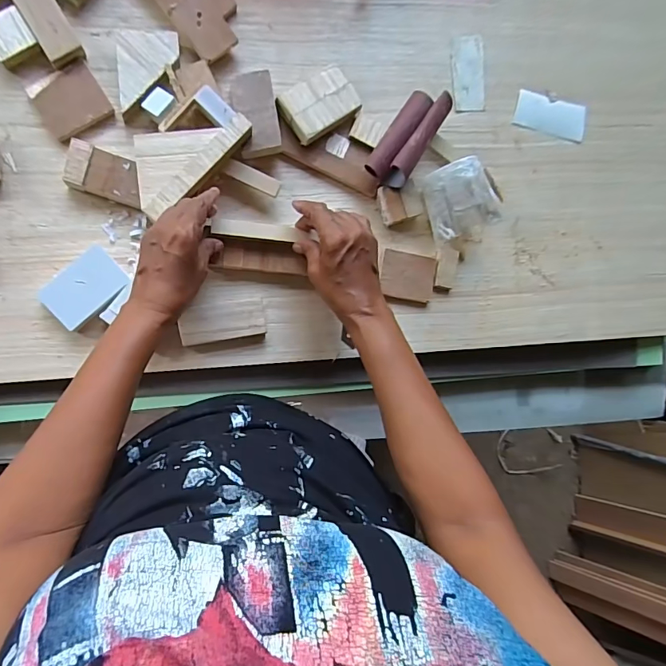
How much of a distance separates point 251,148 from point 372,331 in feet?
0.750

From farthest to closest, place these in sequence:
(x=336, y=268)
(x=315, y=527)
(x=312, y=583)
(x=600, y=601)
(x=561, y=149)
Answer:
(x=600, y=601)
(x=561, y=149)
(x=336, y=268)
(x=315, y=527)
(x=312, y=583)

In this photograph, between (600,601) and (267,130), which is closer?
(267,130)

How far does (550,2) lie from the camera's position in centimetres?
58.1

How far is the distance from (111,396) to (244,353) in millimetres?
178

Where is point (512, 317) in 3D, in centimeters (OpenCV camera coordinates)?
(20.6, -1.5, 55.9)

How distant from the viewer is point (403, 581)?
19.9 centimetres

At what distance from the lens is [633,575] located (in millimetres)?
1377

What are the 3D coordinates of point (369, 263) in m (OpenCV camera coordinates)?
(0.031, -0.063, 0.427)

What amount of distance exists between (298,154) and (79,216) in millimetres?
238

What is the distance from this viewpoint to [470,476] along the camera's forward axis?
37.0 centimetres

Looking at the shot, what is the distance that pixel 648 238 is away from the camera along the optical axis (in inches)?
23.68

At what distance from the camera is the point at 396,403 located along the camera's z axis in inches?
15.81

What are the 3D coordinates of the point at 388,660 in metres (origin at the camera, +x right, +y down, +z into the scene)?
(0.022, 0.134, 0.178)

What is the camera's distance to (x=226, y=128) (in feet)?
1.447

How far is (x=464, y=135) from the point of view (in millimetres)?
544

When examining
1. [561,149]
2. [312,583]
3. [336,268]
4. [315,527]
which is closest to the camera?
[312,583]

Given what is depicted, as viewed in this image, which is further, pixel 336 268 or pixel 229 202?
pixel 229 202

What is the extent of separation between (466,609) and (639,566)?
154.7 centimetres

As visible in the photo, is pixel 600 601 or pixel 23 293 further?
pixel 600 601

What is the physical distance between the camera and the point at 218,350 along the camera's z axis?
1.537 ft

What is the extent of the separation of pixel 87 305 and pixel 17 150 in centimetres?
16.9

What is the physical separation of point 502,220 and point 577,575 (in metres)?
1.379
